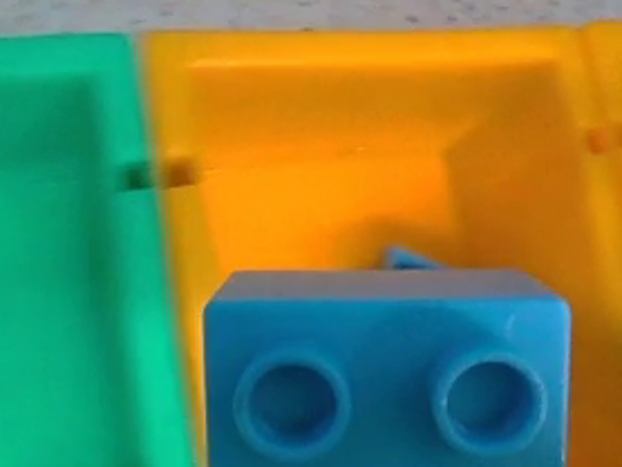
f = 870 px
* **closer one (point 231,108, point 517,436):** point 517,436
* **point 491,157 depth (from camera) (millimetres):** 273
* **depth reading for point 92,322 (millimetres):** 259
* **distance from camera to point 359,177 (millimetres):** 290
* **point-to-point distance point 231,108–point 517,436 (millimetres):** 171
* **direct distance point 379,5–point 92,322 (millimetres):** 151
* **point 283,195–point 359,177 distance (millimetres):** 27
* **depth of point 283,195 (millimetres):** 283
